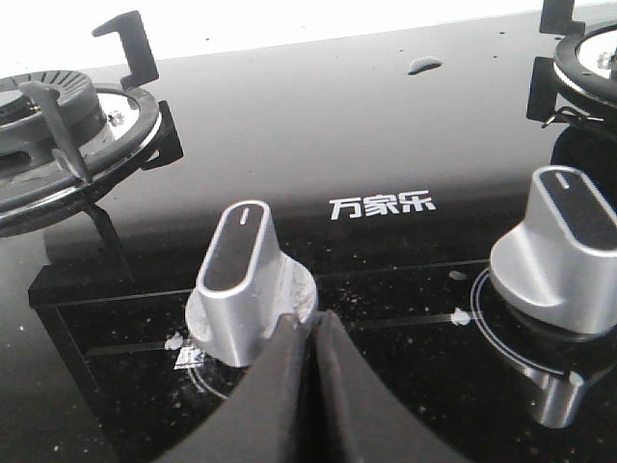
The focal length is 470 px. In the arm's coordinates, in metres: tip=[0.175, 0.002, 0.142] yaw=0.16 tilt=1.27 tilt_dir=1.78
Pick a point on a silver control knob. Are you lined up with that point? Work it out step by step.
Silver control knob: pixel (246, 280)
Going straight down, the gripper lands at: (321, 426)
Error right in the picture ≈ -0.016 m
Error up in the picture ≈ 0.020 m
Picture right, in the arm's axes = (cos(yaw), sin(yaw)) = (cos(0.16), sin(0.16)) = (0.987, 0.159)
Picture up, in the arm's axes = (-sin(yaw), cos(yaw)) = (-0.159, 0.987)
Move = error right * picture right + error up * picture up = -0.016 * (0.987, 0.159) + 0.020 * (-0.159, 0.987) = (-0.019, 0.017) m
Target = tip + move = (0.175, 0.002) + (-0.019, 0.017) = (0.156, 0.019) m
Length of the move = sqrt((-0.019)^2 + 0.017^2) = 0.025 m
Lined up (within 0.02 m)? 0.025 >= 0.02, so no
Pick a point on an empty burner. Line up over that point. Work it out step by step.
Empty burner: pixel (58, 126)
Going straight down, the gripper lands at: (321, 426)
Error right in the picture ≈ -0.130 m
Error up in the picture ≈ 0.153 m
Picture right, in the arm's axes = (cos(yaw), sin(yaw)) = (cos(0.16), sin(0.16)) = (0.987, 0.159)
Picture up, in the arm's axes = (-sin(yaw), cos(yaw)) = (-0.159, 0.987)
Move = error right * picture right + error up * picture up = -0.130 * (0.987, 0.159) + 0.153 * (-0.159, 0.987) = (-0.153, 0.130) m
Target = tip + move = (0.175, 0.002) + (-0.153, 0.130) = (0.022, 0.132) m
Length of the move = sqrt((-0.153)^2 + 0.130^2) = 0.201 m
Lined up before the move (within 0.02 m)? 0.201 >= 0.02, so no
